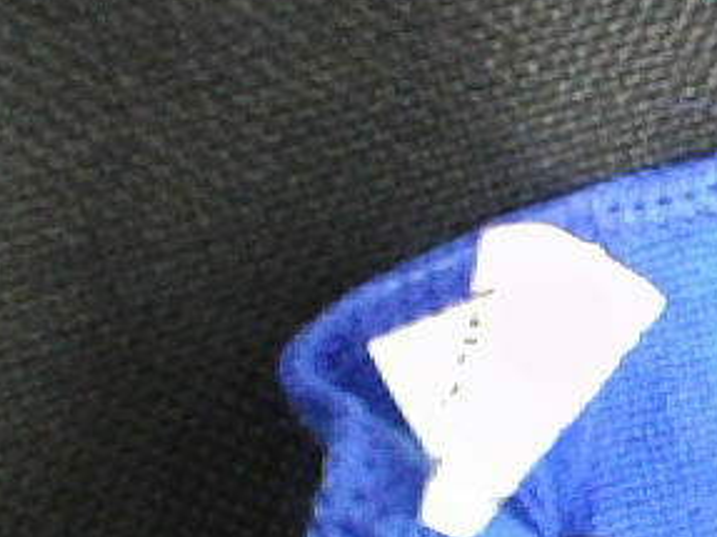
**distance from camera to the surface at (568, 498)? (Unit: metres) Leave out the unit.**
0.121

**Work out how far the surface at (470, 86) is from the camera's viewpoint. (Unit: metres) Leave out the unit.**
0.121

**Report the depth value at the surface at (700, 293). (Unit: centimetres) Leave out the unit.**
12.5

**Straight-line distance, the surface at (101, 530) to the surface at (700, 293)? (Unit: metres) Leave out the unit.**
0.063

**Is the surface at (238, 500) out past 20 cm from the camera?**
no

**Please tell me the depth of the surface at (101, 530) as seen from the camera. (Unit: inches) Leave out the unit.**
4.7

